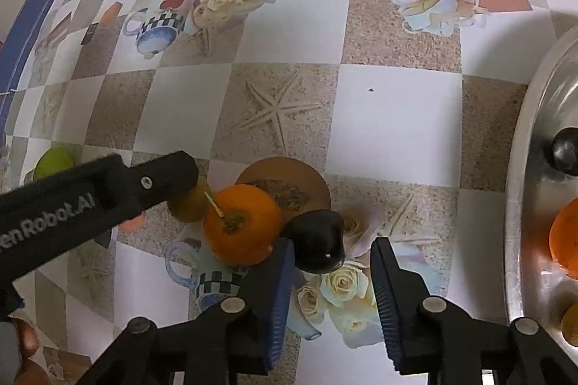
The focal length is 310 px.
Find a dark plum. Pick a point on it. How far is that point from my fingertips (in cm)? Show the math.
Where the fingertips would meet: pixel (331, 253), depth ≈ 12.9 cm
Dark plum: pixel (317, 240), depth ≈ 12.8 cm
Ahead = object depth - fingertip depth = 12.8 - 12.9 = -0.1 cm
Right of the fingertips ≈ -0.6 cm
Down from the fingertips ≈ -0.6 cm
Straight-line distance = √(ahead² + right² + down²) = √((-0.1)² + (-0.6)² + (-0.6)²) = 0.9 cm
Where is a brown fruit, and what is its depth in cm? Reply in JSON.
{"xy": [188, 204], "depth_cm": 14.3}
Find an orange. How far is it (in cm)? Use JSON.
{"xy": [243, 222], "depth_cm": 12.6}
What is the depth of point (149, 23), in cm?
20.7
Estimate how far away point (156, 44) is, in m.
0.20
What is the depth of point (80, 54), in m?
0.23
